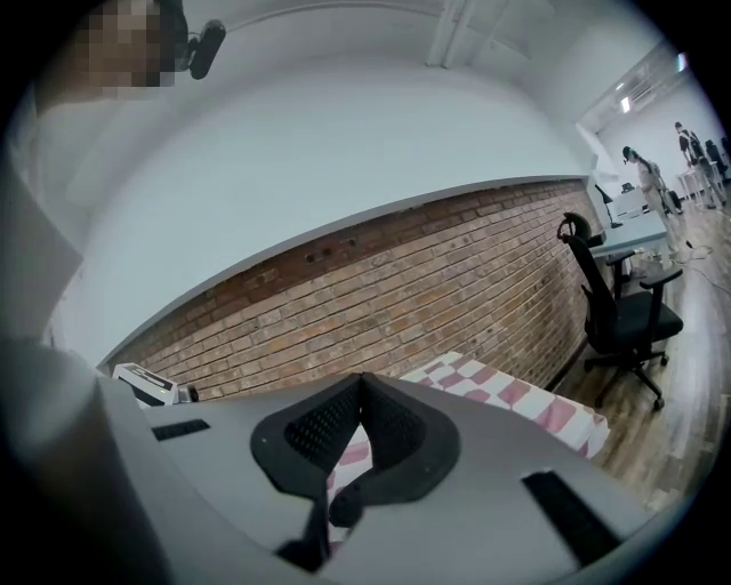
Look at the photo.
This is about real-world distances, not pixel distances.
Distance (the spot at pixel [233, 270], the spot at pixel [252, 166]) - 47.5 cm
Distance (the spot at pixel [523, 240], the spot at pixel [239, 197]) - 149.8 cm
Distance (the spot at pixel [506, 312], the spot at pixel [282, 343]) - 109.6 cm
